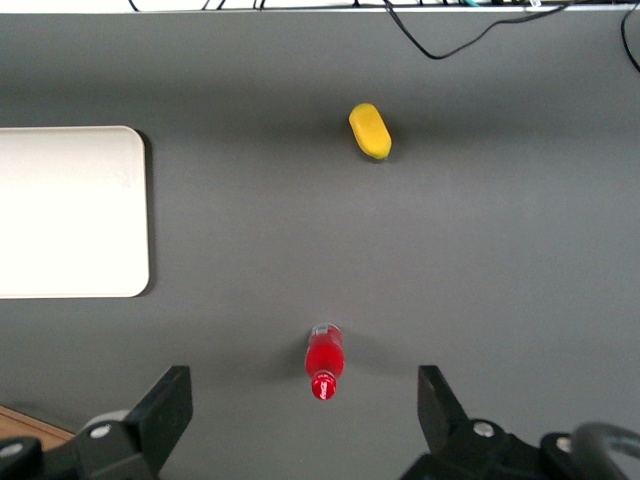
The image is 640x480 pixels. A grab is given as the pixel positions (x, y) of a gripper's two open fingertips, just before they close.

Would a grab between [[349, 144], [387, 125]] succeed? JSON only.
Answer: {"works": true}

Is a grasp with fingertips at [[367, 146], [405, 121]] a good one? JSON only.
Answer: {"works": false, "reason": "finger_hits_object"}

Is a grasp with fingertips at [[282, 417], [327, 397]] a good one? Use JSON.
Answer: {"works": false, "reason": "finger_hits_object"}

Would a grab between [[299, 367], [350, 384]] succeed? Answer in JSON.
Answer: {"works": true}

